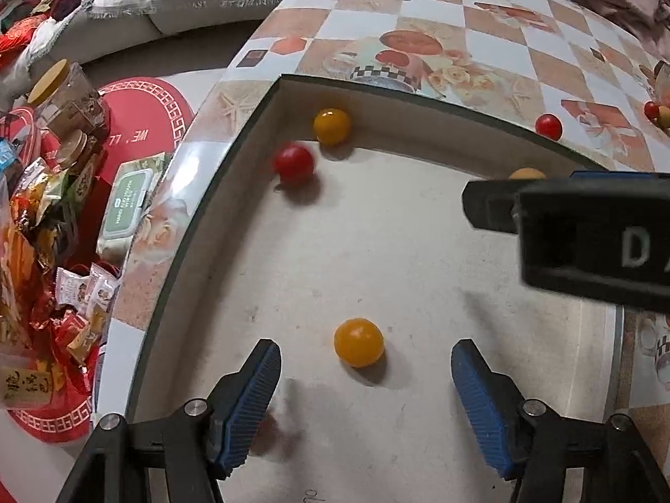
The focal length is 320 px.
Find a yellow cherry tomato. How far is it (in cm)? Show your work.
Pixel: (358, 341)
Edge pixels: (341, 324), (376, 360)
Size in the image = √((376 - 341)² + (360 - 324)²) = 50 px
Actual size ≈ 2.1 cm
Distance from the camera = focal length × actual size / size in the image = 320 × 2.1 / 50 = 13.4 cm
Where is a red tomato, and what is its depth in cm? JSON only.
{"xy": [292, 161], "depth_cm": 15.7}
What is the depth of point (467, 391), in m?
0.099
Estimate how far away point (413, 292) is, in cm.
15.0
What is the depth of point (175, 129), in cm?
42.5
